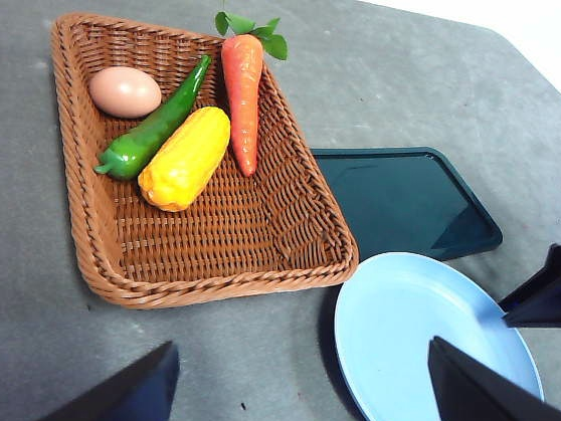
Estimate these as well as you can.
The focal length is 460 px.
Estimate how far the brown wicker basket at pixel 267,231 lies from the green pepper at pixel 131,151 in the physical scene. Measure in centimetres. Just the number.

12.8

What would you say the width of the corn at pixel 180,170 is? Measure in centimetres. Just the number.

4.3

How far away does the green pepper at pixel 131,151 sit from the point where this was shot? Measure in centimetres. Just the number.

35.0

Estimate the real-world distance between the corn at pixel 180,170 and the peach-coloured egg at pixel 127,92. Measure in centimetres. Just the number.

10.6

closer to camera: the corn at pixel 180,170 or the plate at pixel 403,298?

corn

